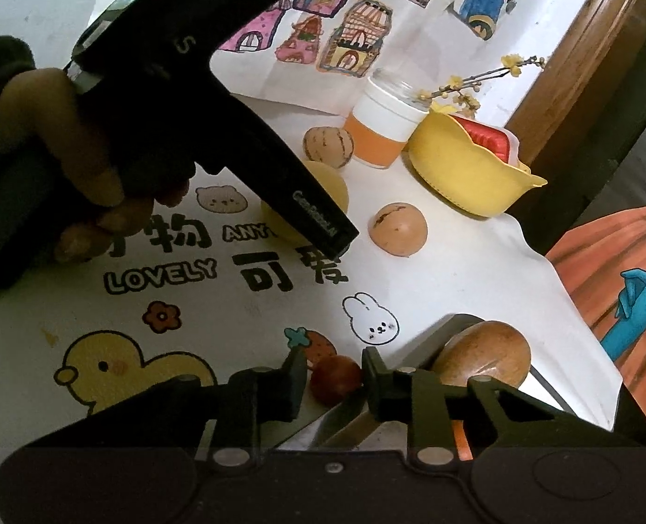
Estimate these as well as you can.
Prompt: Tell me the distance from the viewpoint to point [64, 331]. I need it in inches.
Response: 4.8 inches.

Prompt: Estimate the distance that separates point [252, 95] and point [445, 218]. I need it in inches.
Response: 10.3 inches.

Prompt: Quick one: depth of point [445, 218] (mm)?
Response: 405 millimetres.

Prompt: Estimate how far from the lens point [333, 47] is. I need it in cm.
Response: 32.2 centimetres.

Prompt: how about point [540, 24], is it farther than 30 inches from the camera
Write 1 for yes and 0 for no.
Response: 0

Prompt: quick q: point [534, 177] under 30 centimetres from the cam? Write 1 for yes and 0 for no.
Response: 0

